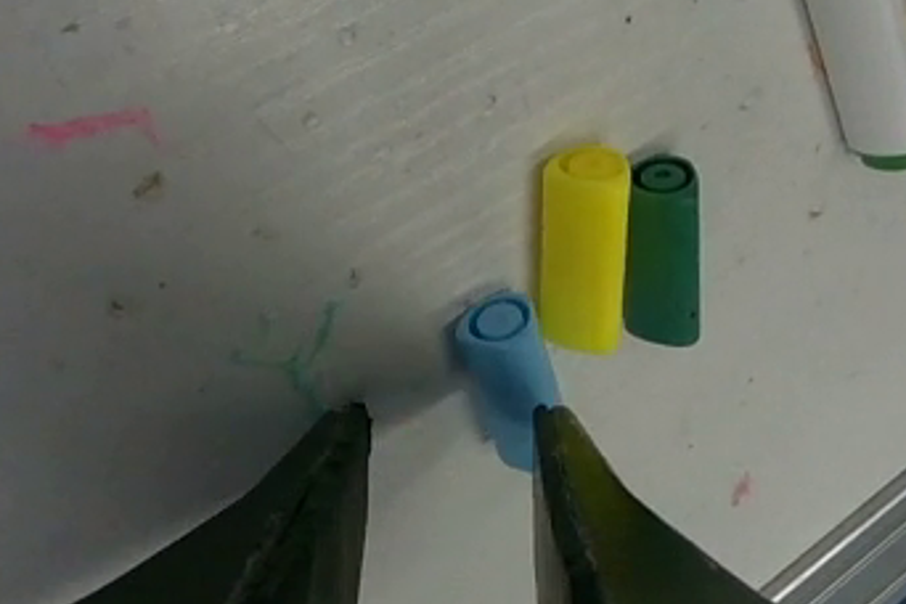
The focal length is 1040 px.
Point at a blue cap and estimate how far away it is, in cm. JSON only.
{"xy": [496, 335], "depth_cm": 14.8}
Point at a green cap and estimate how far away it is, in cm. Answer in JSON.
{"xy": [660, 276], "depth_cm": 16.0}
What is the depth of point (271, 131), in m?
0.12
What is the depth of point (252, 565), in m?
0.09
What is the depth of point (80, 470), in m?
0.13
